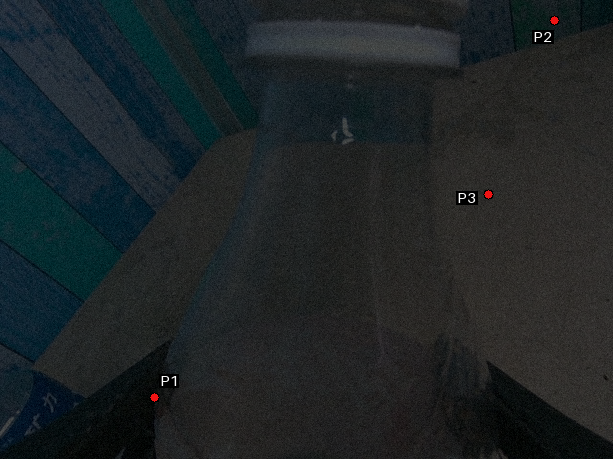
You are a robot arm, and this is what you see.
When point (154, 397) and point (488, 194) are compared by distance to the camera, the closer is point (154, 397).
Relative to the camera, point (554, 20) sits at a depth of 0.518 m.
